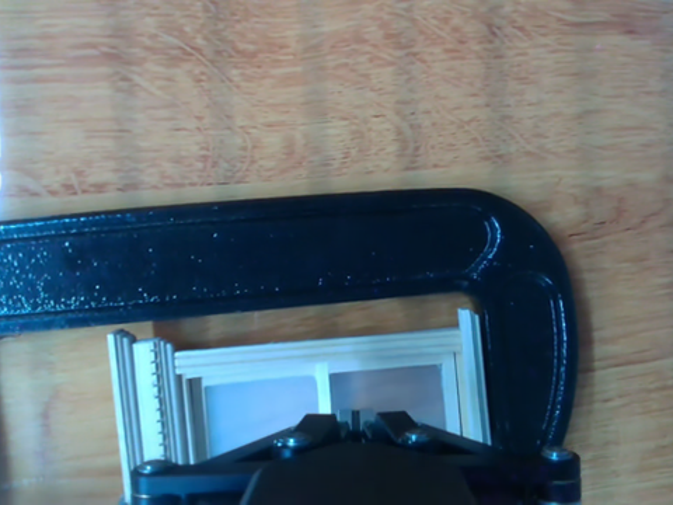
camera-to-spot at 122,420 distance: 9.9 inches
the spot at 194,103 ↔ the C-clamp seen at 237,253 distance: 2.7 inches
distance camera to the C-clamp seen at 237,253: 10.5 inches
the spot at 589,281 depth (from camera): 11.1 inches
